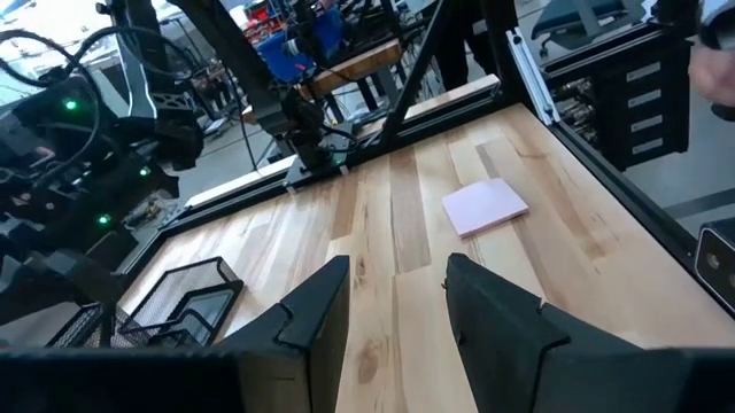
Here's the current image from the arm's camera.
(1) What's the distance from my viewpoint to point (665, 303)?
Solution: About 25.9 centimeters.
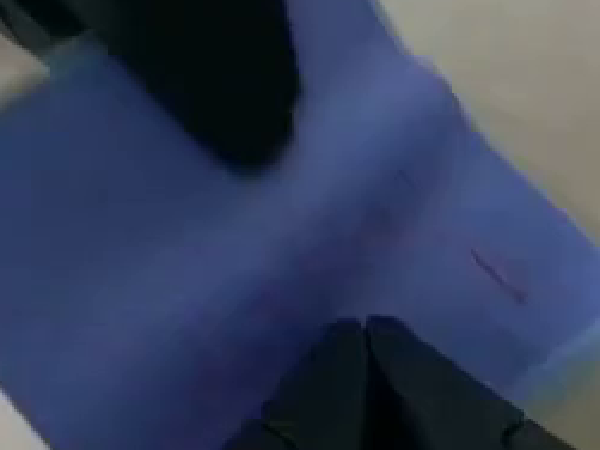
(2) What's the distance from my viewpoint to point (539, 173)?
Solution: About 12.1 centimeters.
